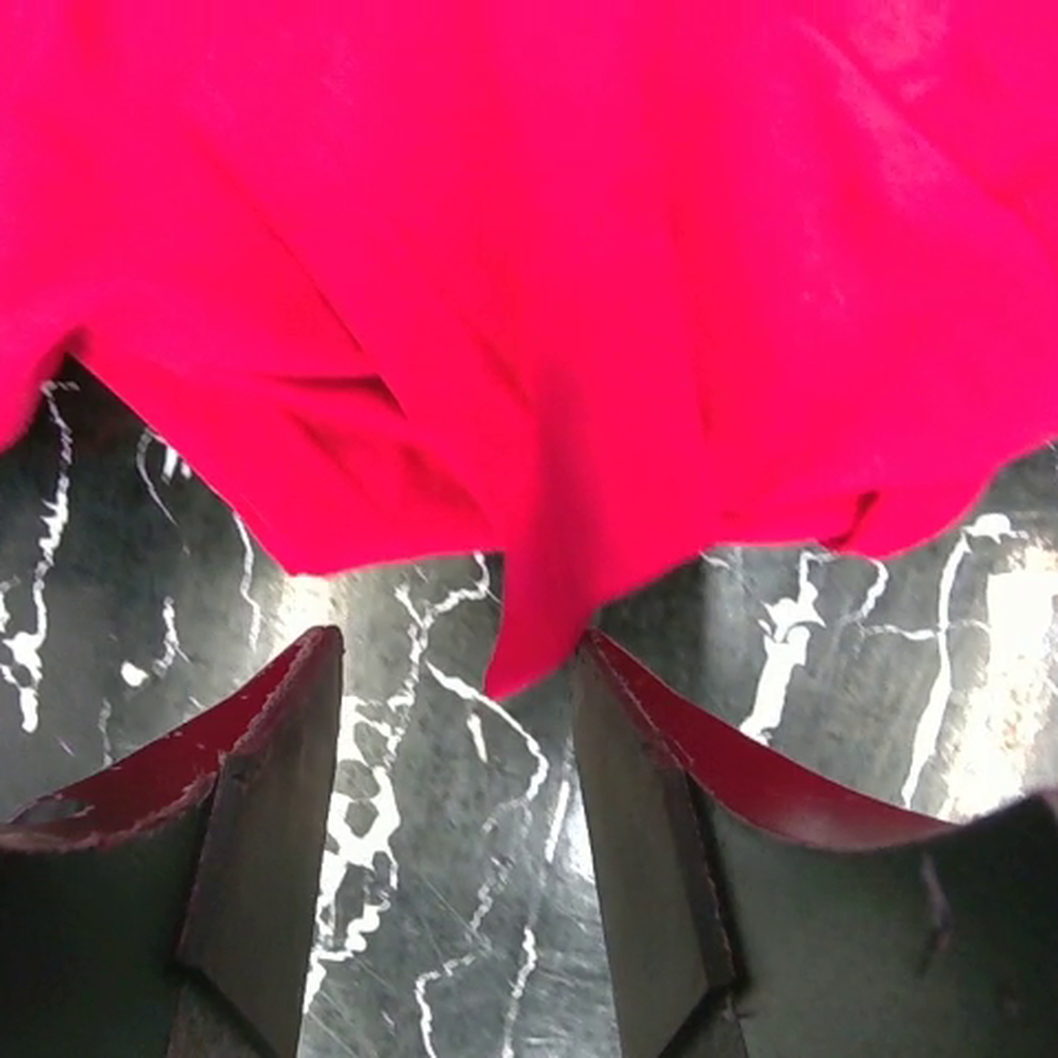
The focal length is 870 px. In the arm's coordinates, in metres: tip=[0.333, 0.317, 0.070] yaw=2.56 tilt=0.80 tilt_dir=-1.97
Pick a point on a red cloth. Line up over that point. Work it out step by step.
Red cloth: pixel (596, 292)
Where the gripper would land: (497, 599)
Gap right in the picture ≈ 0.023 m
Gap up in the picture ≈ 0.064 m
Picture right, in the arm's axes = (cos(yaw), sin(yaw)) = (cos(2.56), sin(2.56)) = (-0.836, 0.549)
Picture up, in the arm's axes = (-sin(yaw), cos(yaw)) = (-0.549, -0.836)
Move = gap right × picture right + gap up × picture up = 0.023 × (-0.836, 0.549) + 0.064 × (-0.549, -0.836) = (-0.054, -0.041) m
Target = tip + move = (0.333, 0.317) + (-0.054, -0.041) = (0.279, 0.276) m
Length of the move = √((-0.054)² + (-0.041)²) = 0.068 m
Lined up before moving (within 0.02 m)? 0.068 ≥ 0.02, so no
